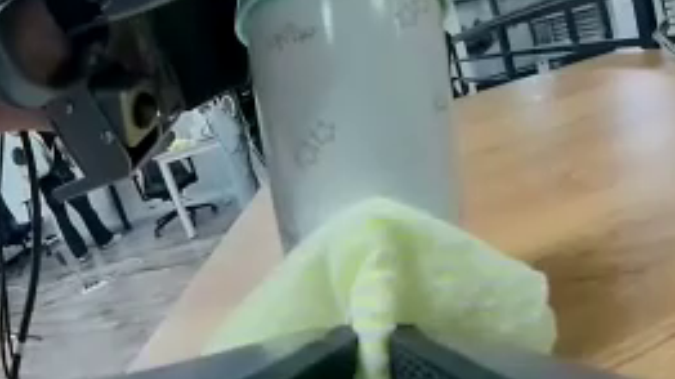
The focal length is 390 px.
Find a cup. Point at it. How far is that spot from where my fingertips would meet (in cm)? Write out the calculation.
Where the fingertips would meet: at (350, 320), depth ≈ 10.7 cm
Cup: at (338, 24), depth ≈ 13.0 cm
Ahead = object depth − fingertip depth = 13.0 − 10.7 = 2.3 cm
Right of the fingertips ≈ -0.5 cm
Down from the fingertips ≈ -9.2 cm
Straight-line distance = √(ahead² + right² + down²) = √(2.3² + (-0.5)² + (-9.2)²) = 9.5 cm
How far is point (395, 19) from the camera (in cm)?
13.3
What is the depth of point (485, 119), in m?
0.688
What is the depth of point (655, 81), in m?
0.573
